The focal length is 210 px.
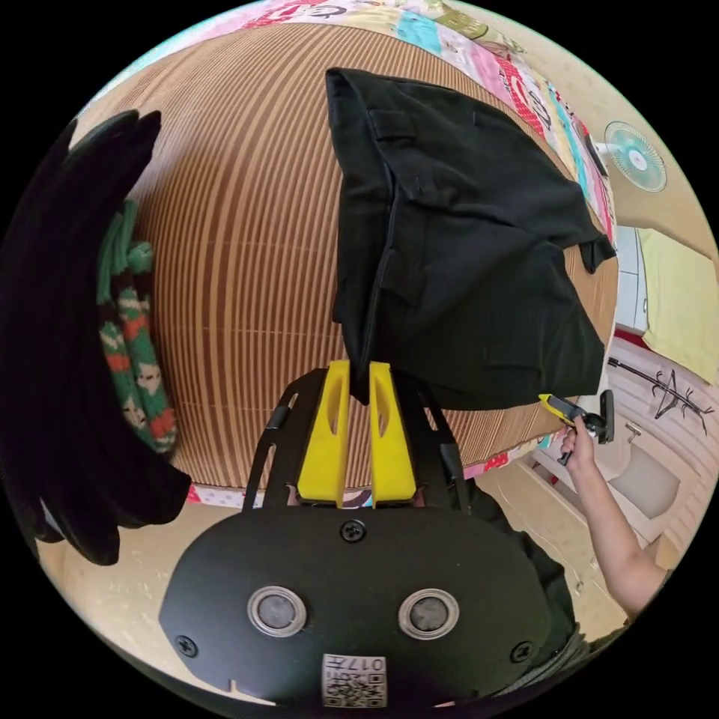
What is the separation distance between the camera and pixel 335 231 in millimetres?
184

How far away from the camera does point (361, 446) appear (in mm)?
273

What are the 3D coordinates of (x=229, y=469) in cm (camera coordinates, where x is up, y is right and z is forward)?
(-13.9, -18.2, 23.3)

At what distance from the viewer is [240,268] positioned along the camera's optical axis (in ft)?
0.555

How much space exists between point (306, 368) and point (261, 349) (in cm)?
5.2

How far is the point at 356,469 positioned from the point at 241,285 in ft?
0.910

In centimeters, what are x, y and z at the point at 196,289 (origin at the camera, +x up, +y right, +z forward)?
(7.6, -16.4, 16.1)

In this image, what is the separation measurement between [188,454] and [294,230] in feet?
0.991

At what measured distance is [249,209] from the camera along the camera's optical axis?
0.494ft

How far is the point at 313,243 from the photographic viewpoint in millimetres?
182

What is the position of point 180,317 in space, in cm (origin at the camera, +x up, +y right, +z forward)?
(5.0, -18.6, 16.3)

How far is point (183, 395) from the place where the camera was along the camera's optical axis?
0.187m

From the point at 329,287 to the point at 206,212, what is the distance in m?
0.153

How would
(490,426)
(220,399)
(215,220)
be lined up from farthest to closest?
(490,426) → (220,399) → (215,220)

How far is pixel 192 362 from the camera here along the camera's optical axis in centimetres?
18.1

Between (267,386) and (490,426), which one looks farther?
(490,426)

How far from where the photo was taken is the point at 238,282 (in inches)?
6.80

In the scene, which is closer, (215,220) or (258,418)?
(215,220)

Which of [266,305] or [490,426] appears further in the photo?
[490,426]

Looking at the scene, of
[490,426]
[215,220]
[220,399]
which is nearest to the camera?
[215,220]

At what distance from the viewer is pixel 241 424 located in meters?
0.220

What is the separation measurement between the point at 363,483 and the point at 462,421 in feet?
0.631

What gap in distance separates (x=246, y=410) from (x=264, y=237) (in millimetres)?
184
